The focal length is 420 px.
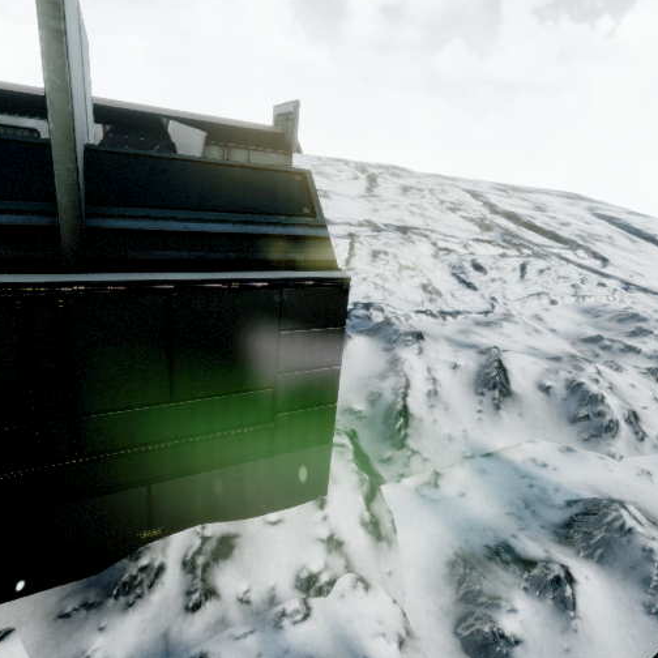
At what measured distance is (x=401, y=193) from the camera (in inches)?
960

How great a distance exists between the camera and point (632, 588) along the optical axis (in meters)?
4.17

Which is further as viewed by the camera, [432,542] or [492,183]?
[492,183]

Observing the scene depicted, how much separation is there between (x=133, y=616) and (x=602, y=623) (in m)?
4.25

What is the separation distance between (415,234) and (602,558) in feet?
45.8

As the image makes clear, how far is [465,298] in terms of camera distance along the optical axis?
480 inches

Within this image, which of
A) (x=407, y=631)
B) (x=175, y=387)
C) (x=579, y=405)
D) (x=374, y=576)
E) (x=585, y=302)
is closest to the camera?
(x=175, y=387)

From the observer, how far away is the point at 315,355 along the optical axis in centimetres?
413

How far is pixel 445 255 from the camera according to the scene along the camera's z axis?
50.1ft

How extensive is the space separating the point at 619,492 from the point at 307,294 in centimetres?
541

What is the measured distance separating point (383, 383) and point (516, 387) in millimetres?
2625

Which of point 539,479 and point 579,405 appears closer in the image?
point 539,479

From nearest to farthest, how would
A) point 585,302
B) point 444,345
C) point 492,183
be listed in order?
point 444,345
point 585,302
point 492,183

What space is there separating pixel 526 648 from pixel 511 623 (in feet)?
0.67

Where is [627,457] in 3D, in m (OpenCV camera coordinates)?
(4.87, 2.08, 6.61)

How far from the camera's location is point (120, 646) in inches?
144

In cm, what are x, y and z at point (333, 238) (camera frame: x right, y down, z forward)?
(20, -331, 1493)

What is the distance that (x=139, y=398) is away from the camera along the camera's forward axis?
356cm

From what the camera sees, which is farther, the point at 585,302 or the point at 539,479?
the point at 585,302

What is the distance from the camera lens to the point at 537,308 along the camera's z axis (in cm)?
1243

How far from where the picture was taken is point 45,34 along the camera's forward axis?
2724 mm

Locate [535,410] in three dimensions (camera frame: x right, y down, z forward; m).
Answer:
(3.71, 1.44, 7.30)

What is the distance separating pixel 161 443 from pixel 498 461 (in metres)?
4.80
